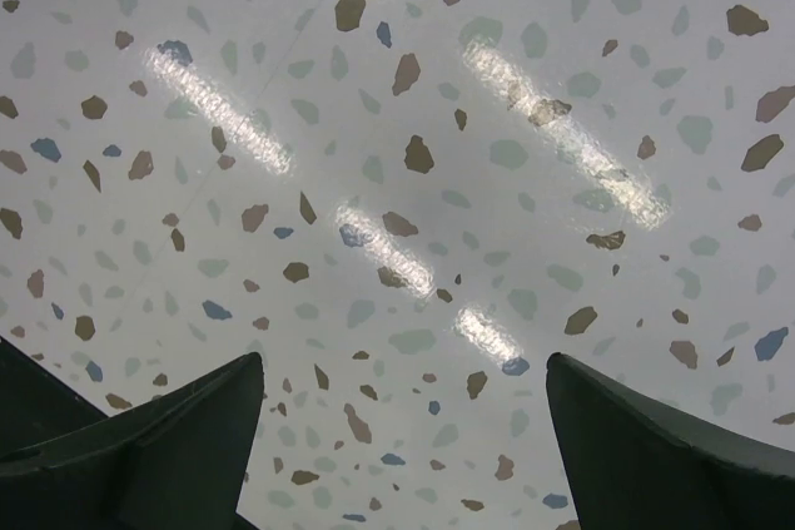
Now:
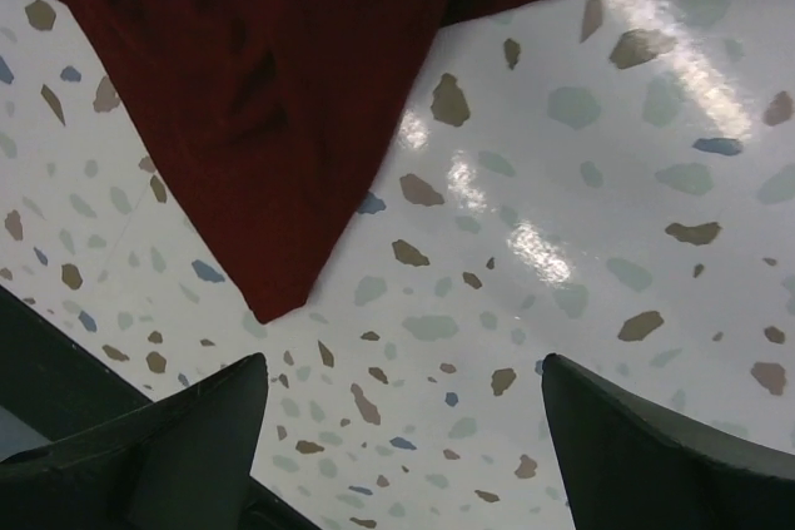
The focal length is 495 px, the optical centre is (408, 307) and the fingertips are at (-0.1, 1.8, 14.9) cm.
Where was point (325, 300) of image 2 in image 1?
[321, 325]
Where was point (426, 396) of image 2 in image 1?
[411, 408]
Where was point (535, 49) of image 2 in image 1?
[476, 115]
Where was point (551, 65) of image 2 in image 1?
[489, 126]
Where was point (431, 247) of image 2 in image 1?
[409, 270]
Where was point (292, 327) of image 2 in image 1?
[291, 355]
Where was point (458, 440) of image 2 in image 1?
[442, 448]
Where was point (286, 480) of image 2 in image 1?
[281, 518]
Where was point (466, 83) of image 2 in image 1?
[429, 141]
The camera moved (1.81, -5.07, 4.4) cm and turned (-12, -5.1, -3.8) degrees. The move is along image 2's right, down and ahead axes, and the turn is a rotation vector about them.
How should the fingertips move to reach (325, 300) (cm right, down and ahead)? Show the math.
Match in image 1: (321, 325)
Lens distortion: small
With the camera's turn undone = (321, 325) rotated by (12, 5.1, 3.8) degrees = (367, 216)
Disparity in y = 216 - 300 = -84 px
Pixels from centre = 216 - 307 = -91 px
Depth = (focal length * move down - pixels from centre * move ahead) / disparity = (495 * (-5.07) - (-91) * 4.4) / (-84) = (-2509.65 - (-400.4)) / (-84) = -2109.25 / (-84) = 25.1 cm
Right of the camera = (x - centre x) * depth / focal length = (325 - 408) * 25.1 / 495 = -4.2 cm
Down from the camera = (y - centre y) * depth / focal length = (300 - 307) * 25.1 / 495 = -0.4 cm
Offset = (right, down, depth) - fingertips = (-4.2, -0.4, 25.1) - (-0.1, 1.8, 14.9) = (-4.1, -2.2, 10.2) cm
Is that point where the fingertips would close? no
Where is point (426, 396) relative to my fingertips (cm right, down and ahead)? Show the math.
Match in image 1: (411, 408)
Lens distortion: small
With the camera's turn undone = (411, 408) rotated by (12, 5.1, 3.8) degrees = (452, 305)
Disparity in y = 305 - 396 = -91 px
Pixels from centre = 305 - 307 = -2 px
Depth = (focal length * move down - pixels from centre * move ahead) / disparity = (495 * (-5.07) - (-2) * 4.4) / (-91) = (-2509.65 - (-8.8)) / (-91) = -2500.85 / (-91) = 27.5 cm
Right of the camera = (x - centre x) * depth / focal length = (426 - 408) * 27.5 / 495 = 1.0 cm
Down from the camera = (y - centre y) * depth / focal length = (396 - 307) * 27.5 / 495 = 4.9 cm
Offset = (right, down, depth) - fingertips = (1.0, 4.9, 27.5) - (-0.1, 1.8, 14.9) = (1.1, 3.1, 12.6) cm
Is that point where the fingertips would close? no
